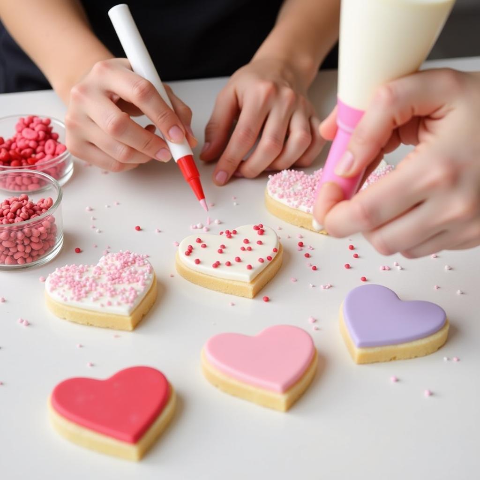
Which is bigger, the heart cookie with red sprinkles at column 231, row 259 or the white food marker pen at column 153, row 77? -> The white food marker pen
Length of the lavender heart cookie at column 390, row 326 (longest side)? Answer in inches. No need to be exact. -> 2 inches
Checking: how far is the white food marker pen at column 153, row 77 from my camera right now? Answer in inches. No need to be exact. -> 23 inches
How far back from the lens is the lavender heart cookie at column 390, row 326? Answer in inches. No need to be exact. -> 20 inches
